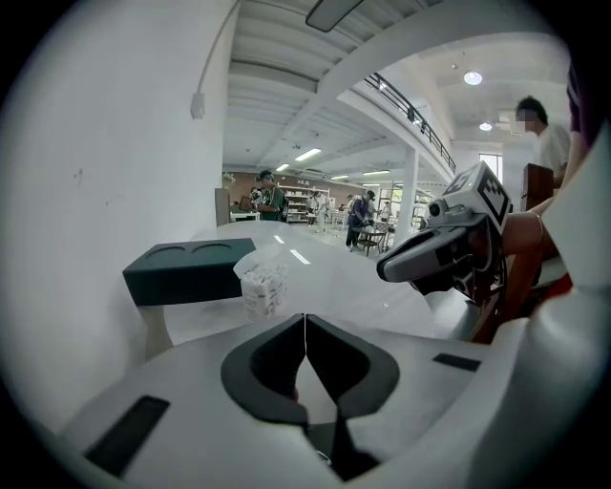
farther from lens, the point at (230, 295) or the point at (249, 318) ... the point at (230, 295)
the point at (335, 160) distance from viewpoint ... 4.3 m
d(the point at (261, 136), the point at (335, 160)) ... 2.4 m
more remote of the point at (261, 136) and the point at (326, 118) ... the point at (261, 136)
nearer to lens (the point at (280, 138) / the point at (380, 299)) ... the point at (380, 299)
